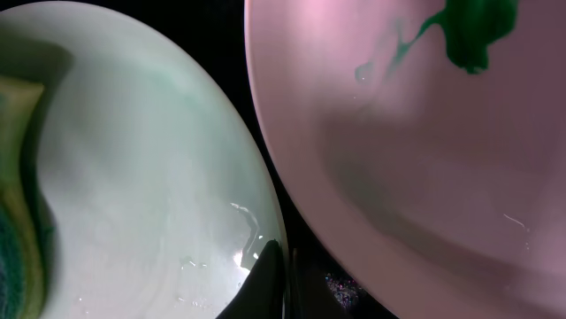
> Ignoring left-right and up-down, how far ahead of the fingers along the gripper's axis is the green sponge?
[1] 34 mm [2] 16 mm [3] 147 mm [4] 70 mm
[2]
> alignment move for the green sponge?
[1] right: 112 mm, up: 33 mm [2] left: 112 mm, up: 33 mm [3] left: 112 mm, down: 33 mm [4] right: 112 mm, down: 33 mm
[3]
